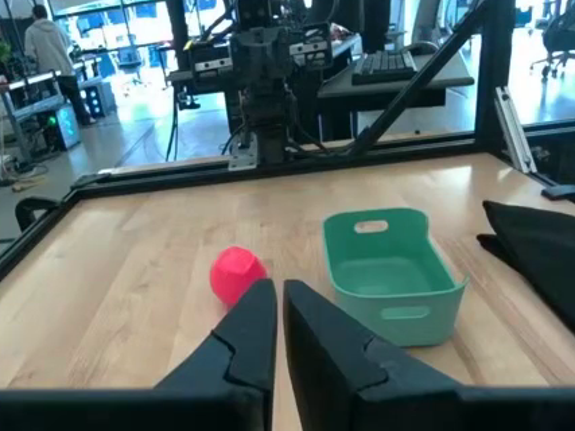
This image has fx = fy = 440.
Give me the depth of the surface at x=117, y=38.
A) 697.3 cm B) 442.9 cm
B
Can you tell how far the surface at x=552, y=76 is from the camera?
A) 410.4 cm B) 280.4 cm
A
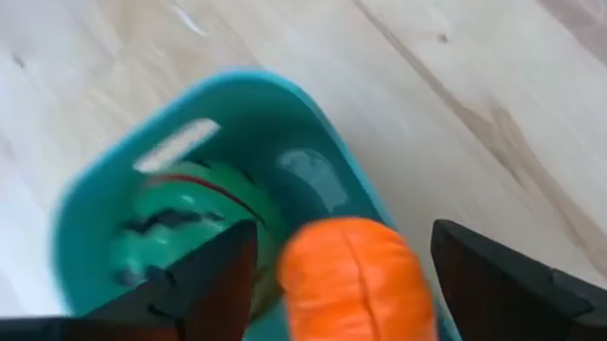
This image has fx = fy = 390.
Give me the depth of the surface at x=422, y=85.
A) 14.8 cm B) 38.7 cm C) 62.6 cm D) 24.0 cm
A
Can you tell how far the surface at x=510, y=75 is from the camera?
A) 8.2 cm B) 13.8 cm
B
